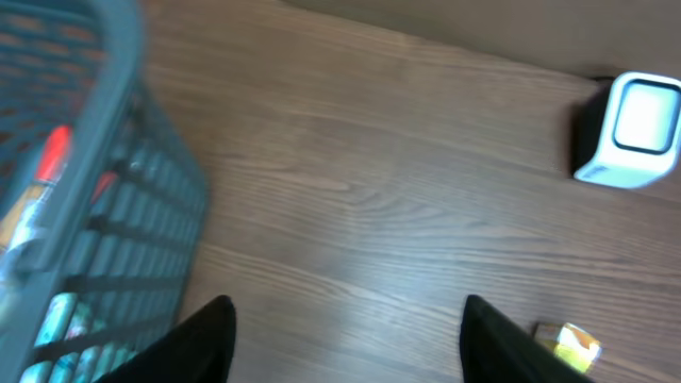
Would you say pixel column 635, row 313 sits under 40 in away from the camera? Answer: yes
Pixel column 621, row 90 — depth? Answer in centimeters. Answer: approx. 40.9 cm
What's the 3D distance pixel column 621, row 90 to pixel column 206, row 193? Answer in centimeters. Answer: approx. 52.8 cm
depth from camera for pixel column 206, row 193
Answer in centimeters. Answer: approx. 45.4 cm
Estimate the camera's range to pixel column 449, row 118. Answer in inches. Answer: approx. 19.3 in
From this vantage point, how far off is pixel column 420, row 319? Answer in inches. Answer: approx. 16.4 in
